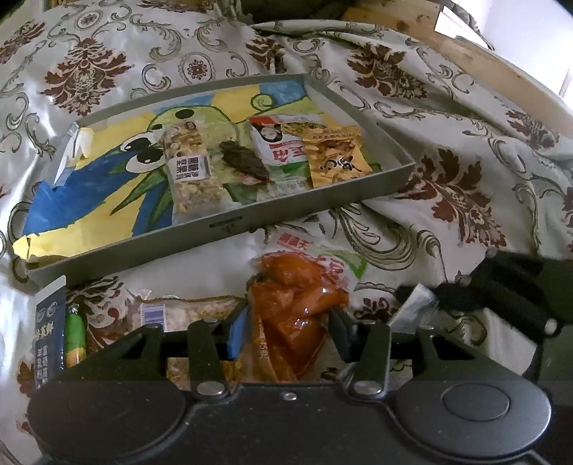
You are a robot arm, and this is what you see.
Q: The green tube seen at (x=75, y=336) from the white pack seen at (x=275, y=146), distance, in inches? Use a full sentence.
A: A straight line from the green tube seen at (x=75, y=336) to the white pack seen at (x=275, y=146) would be 9.8 in long.
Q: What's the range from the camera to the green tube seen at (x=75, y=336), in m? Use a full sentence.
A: The z-distance from the camera to the green tube seen at (x=75, y=336) is 0.120 m.
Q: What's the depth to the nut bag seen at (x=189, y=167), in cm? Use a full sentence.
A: The z-distance from the camera to the nut bag seen at (x=189, y=167) is 19.7 cm.
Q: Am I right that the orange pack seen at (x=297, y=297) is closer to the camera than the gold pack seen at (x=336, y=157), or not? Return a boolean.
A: true
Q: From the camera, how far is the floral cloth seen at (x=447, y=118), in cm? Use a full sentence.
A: From where the picture was taken, the floral cloth seen at (x=447, y=118) is about 28.3 cm away.
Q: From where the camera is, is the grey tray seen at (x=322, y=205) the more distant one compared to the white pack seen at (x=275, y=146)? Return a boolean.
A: false
